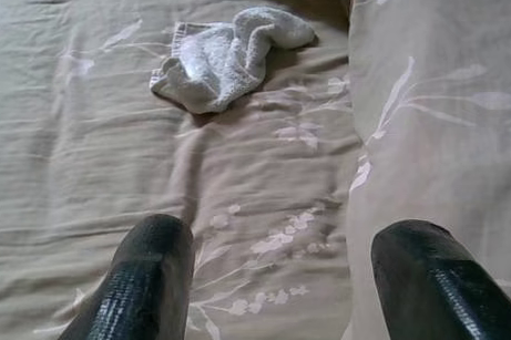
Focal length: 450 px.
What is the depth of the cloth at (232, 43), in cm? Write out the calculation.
True size: about 18.4 cm
Edge pixels: (166, 98), (276, 8)
Size in pixels = sqrt((276 - 166)^2 + (98 - 8)^2) = 142 px
Depth = focal length * true size / size in pixels = 450 * 18.4 / 142 = 58.3 cm
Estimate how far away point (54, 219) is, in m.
0.443
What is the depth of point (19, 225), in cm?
44.0
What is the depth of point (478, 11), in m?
0.405
